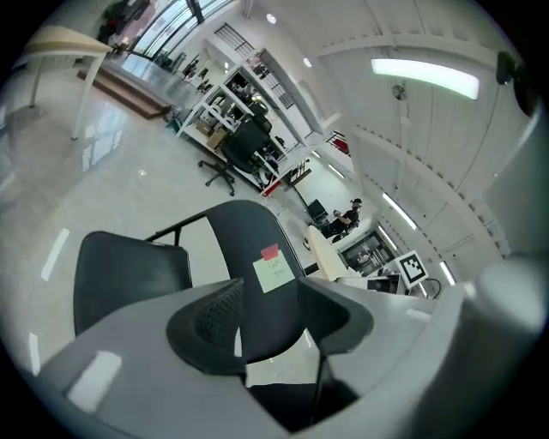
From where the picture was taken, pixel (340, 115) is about 2.33 m away.
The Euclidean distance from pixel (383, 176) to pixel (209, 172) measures 4.31 m.
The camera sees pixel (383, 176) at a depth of 2.92 m.
